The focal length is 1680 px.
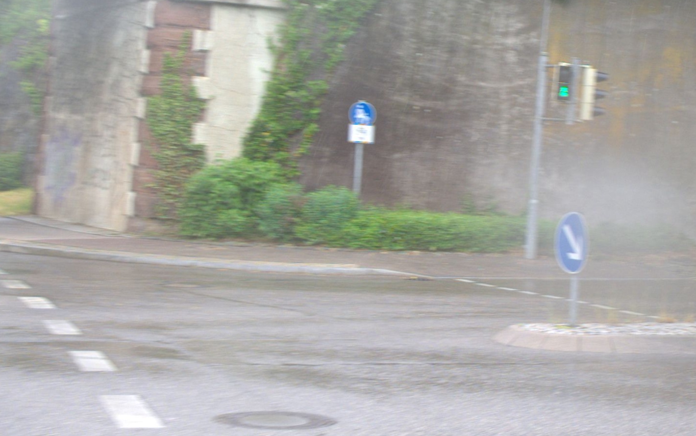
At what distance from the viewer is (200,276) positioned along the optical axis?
24.4m

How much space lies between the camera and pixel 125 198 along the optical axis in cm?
3307

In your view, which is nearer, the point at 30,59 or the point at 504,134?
the point at 504,134

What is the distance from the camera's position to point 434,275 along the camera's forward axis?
84.4 feet

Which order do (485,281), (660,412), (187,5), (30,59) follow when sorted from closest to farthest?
(660,412) < (485,281) < (187,5) < (30,59)

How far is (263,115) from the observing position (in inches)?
1250

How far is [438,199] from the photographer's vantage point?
30048mm

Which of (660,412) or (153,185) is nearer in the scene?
(660,412)

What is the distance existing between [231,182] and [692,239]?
8023mm

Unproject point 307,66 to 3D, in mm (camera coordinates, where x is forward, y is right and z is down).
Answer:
(31510, -767, -2821)

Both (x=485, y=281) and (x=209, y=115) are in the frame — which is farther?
(x=209, y=115)

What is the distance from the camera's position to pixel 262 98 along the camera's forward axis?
31.7 meters

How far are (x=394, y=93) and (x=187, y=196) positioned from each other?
429 centimetres

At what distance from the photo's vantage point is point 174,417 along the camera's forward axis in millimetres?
10981

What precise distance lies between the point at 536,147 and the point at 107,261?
7.75 meters

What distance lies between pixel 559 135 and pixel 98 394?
708 inches

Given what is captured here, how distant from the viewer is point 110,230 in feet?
109

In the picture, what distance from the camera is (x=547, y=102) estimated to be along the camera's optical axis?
29495mm

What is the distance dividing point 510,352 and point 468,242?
1198 centimetres

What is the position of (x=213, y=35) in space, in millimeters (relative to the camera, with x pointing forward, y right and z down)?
(31331, -2502, -3369)

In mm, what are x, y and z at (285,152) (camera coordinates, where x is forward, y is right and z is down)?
(31434, -1162, -1207)

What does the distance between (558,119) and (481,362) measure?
14.9 m

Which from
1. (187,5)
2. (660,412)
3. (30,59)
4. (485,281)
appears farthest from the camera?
(30,59)
